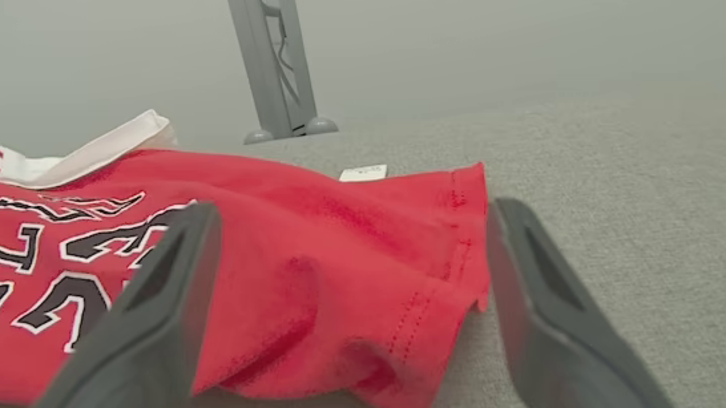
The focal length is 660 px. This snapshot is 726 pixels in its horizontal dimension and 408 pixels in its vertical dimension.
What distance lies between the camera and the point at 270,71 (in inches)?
29.65

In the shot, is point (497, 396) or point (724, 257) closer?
point (497, 396)

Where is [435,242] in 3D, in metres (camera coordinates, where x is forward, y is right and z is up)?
(0.267, 0.029, -0.015)

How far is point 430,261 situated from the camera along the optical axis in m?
0.261

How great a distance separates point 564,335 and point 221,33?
702 millimetres

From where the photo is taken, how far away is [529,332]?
8.2 centimetres

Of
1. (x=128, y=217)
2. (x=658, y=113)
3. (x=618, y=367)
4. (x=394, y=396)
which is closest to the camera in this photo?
(x=618, y=367)

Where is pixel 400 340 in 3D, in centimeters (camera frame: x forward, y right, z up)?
(19.9, 1.1, -4.1)

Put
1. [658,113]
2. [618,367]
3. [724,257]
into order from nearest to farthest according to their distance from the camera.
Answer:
[618,367] < [724,257] < [658,113]

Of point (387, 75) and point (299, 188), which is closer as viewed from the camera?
point (299, 188)

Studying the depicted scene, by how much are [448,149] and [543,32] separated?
1.245 ft

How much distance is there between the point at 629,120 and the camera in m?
0.406

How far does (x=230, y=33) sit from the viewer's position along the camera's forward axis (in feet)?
2.376

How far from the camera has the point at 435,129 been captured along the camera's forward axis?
439 mm

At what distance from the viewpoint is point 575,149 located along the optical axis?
1.254ft

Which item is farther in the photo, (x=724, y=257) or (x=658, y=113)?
(x=658, y=113)

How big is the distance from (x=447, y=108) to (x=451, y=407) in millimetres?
579

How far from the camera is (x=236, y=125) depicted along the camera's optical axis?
783 mm

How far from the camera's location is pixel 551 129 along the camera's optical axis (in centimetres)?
41.1

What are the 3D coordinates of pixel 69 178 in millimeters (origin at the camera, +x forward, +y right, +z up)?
(413, -187, 16)

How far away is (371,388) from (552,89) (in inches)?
24.12

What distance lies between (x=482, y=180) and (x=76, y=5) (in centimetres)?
56.7
